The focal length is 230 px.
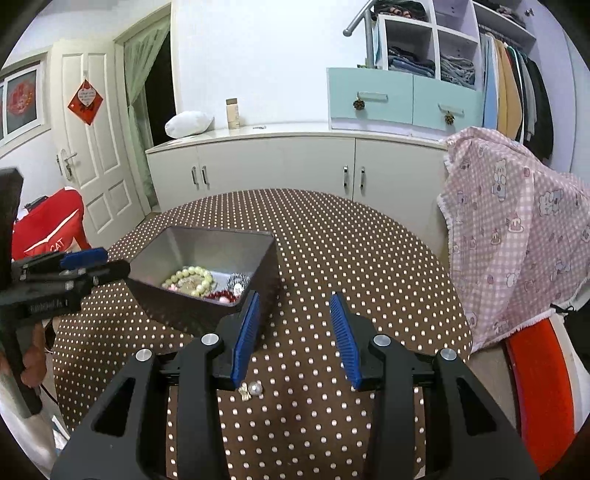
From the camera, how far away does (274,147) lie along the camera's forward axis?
91.3 centimetres

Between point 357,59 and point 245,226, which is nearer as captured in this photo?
point 245,226

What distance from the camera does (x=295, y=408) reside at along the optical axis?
138mm

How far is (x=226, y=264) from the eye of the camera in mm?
256

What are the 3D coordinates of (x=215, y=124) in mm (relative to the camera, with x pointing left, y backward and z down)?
(543, -1354, -797)

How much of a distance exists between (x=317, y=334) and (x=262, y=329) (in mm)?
52

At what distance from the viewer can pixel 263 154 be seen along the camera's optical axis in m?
0.94

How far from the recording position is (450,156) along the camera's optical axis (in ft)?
2.37

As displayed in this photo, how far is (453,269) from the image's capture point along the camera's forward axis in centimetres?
79.0

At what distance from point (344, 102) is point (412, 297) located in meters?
0.88

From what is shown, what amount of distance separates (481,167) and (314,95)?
96.8 cm

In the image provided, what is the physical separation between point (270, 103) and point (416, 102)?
0.85 m

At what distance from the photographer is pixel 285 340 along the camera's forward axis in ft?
0.63

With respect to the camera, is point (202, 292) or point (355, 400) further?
point (202, 292)

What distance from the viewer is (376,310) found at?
0.691 feet

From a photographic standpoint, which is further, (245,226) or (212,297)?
(245,226)

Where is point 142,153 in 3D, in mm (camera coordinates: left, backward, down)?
(1554, -1826, -889)

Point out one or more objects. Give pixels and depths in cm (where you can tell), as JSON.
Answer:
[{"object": "red bead bracelet", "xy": [221, 295]}, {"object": "orange chair", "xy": [541, 391]}, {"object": "pink checked cloth", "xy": [516, 236]}, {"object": "small pearl earring", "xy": [254, 388], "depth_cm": 14.6}, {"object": "pale green bead bracelet", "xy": [191, 271]}, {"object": "silver chain", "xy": [235, 282]}]
